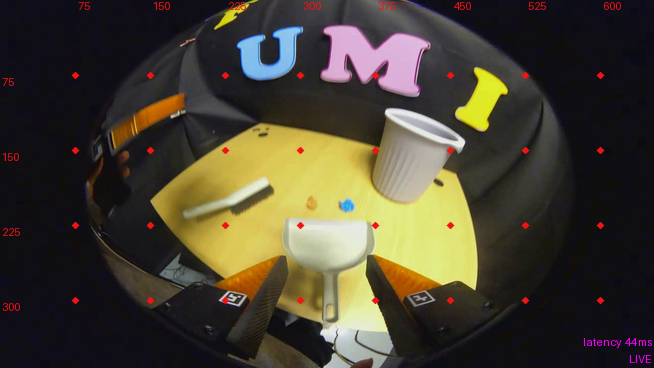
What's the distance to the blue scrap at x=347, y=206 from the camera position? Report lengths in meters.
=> approx. 0.429m
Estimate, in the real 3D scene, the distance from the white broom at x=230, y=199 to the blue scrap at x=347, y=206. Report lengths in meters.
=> approx. 0.303m
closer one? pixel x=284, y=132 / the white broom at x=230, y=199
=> the white broom at x=230, y=199
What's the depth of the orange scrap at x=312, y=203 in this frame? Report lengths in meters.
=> approx. 0.427m
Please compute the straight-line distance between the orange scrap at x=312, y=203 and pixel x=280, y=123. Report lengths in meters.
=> approx. 0.584m
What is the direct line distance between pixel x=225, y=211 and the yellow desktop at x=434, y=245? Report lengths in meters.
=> approx. 0.578m
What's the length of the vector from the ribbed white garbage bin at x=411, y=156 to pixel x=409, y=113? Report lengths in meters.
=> approx. 0.218m
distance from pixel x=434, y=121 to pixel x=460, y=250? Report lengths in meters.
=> approx. 0.461m
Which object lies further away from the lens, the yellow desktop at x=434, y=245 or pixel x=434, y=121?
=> pixel x=434, y=121
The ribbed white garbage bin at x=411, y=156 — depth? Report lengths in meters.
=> approx. 0.341m
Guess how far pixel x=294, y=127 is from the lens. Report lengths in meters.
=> approx. 0.764m
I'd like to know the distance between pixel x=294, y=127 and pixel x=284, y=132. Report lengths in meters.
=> approx. 0.060m
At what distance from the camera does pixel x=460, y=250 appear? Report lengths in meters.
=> approx. 0.325m
